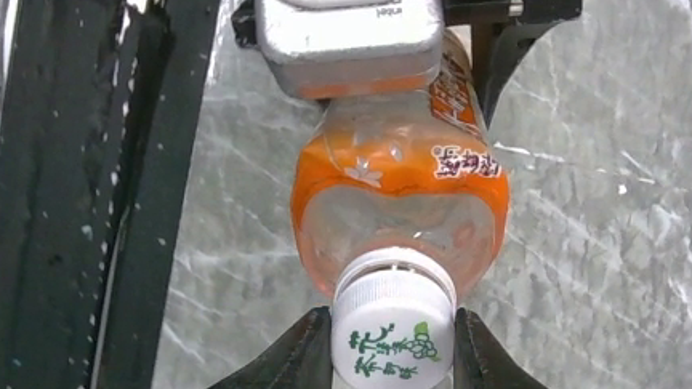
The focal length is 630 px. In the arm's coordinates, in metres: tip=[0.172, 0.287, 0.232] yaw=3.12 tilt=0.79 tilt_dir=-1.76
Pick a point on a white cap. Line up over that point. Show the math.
White cap: pixel (393, 308)
Where the gripper would land: (391, 325)
Error right in the picture ≈ 0.000 m
Error up in the picture ≈ 0.006 m
Picture right, in the arm's axes = (cos(yaw), sin(yaw)) = (cos(3.12), sin(3.12)) = (-1.000, 0.022)
Picture up, in the arm's axes = (-sin(yaw), cos(yaw)) = (-0.022, -1.000)
Move = error right * picture right + error up * picture up = 0.000 * (-1.000, 0.022) + 0.006 * (-0.022, -1.000) = (0.000, -0.006) m
Target = tip + move = (0.172, 0.287) + (0.000, -0.006) = (0.172, 0.281) m
Length of the move = sqrt(0.000^2 + (-0.006)^2) = 0.006 m
Lined up already (within 0.02 m)? 0.006 < 0.02, so yes
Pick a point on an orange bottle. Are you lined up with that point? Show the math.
Orange bottle: pixel (399, 196)
Where the gripper would land: (391, 325)
Error right in the picture ≈ 0.006 m
Error up in the picture ≈ 0.030 m
Picture right, in the arm's axes = (cos(yaw), sin(yaw)) = (cos(3.12), sin(3.12)) = (-1.000, 0.022)
Picture up, in the arm's axes = (-sin(yaw), cos(yaw)) = (-0.022, -1.000)
Move = error right * picture right + error up * picture up = 0.006 * (-1.000, 0.022) + 0.030 * (-0.022, -1.000) = (-0.007, -0.030) m
Target = tip + move = (0.172, 0.287) + (-0.007, -0.030) = (0.165, 0.257) m
Length of the move = sqrt((-0.007)^2 + (-0.030)^2) = 0.031 m
Lined up (within 0.02 m)? 0.031 >= 0.02, so no
